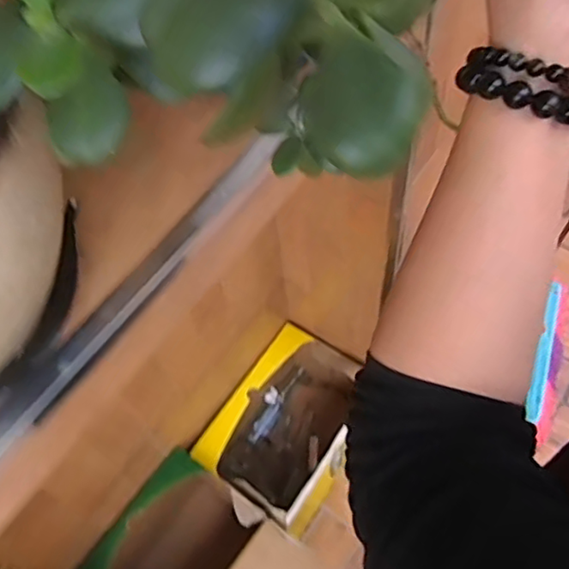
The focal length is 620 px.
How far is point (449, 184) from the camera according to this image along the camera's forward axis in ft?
0.966

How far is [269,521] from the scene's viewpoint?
3.500 feet

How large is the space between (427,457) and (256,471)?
1132 millimetres

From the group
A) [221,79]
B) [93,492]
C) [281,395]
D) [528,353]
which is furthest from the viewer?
[281,395]

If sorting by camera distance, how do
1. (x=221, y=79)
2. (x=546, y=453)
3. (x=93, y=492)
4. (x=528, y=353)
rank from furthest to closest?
(x=546, y=453) → (x=93, y=492) → (x=528, y=353) → (x=221, y=79)

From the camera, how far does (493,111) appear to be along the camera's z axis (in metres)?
0.279

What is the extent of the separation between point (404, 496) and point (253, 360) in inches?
37.04

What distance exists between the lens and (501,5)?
272 millimetres

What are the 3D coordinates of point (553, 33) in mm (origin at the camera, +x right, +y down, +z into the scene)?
(117, -109, 269)

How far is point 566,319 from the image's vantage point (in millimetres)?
1408

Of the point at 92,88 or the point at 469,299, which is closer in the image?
the point at 92,88

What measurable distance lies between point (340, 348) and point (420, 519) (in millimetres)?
983

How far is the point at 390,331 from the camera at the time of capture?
0.306m

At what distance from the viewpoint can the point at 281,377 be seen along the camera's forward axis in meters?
1.420

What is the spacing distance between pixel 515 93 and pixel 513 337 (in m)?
0.110

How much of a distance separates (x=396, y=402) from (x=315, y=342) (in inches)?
38.49

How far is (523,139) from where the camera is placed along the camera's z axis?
0.277 meters

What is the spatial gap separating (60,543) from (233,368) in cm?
41.2

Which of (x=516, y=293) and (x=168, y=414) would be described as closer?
(x=516, y=293)

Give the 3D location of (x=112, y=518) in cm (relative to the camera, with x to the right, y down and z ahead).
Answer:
(-30.3, 41.3, 108.1)

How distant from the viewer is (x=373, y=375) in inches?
12.22

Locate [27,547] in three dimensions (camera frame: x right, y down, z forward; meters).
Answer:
(-0.400, 0.408, 0.950)

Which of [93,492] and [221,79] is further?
[93,492]
